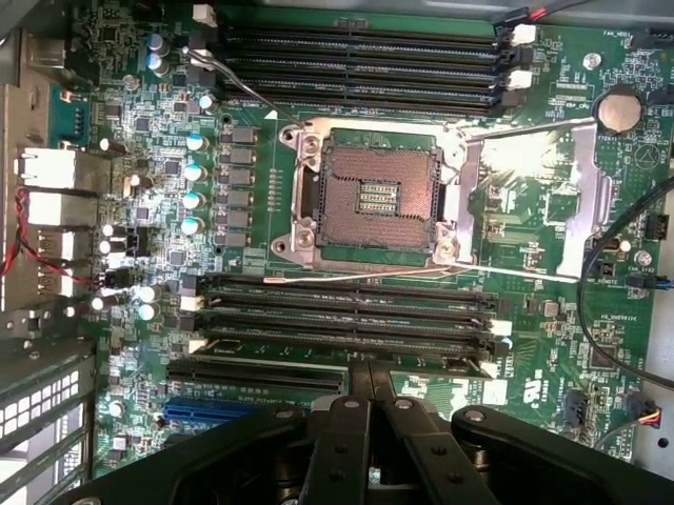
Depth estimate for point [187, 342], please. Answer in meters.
It's roughly 0.217 meters from the lens.

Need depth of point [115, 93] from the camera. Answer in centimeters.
Looks like 21.1 centimeters.

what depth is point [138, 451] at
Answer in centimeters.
Around 22.2 centimeters.

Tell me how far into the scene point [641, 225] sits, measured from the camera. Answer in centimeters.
20.3 centimeters.

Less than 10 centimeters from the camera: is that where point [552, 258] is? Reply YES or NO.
NO

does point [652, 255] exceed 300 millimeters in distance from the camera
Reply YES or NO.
NO

